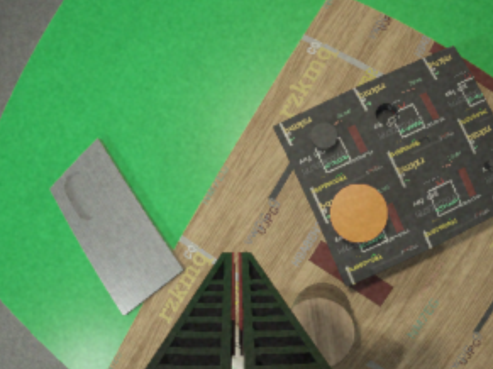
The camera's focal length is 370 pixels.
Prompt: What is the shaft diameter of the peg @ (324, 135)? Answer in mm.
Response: 21mm

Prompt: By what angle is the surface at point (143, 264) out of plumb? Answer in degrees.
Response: 90 deg

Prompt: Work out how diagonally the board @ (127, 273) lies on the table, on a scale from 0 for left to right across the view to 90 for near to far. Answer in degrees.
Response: 53 deg

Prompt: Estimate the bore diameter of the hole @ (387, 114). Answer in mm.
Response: 20mm

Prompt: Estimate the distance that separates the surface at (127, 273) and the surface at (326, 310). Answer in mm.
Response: 217mm

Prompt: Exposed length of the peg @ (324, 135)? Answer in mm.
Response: 11mm

